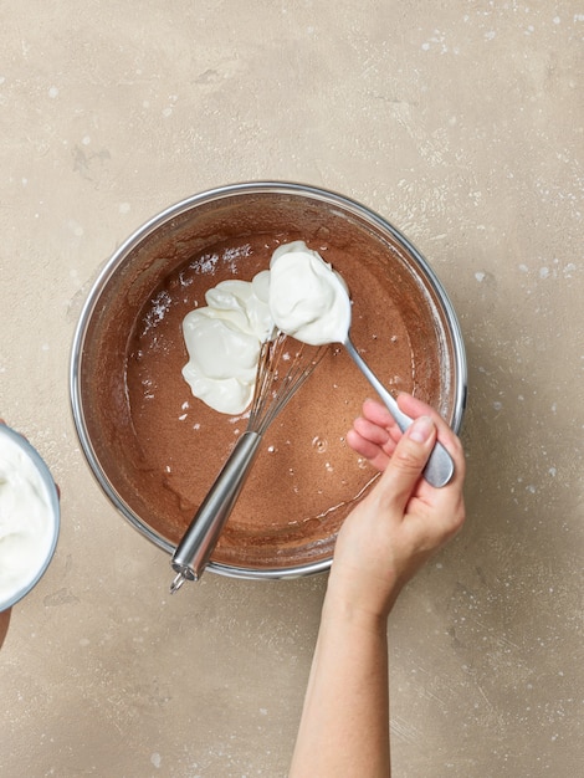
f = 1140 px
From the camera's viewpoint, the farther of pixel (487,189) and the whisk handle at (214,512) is pixel (487,189).
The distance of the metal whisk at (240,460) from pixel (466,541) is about 20.1 centimetres.
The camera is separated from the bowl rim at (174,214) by 74.3 centimetres.
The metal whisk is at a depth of 72.4 centimetres.
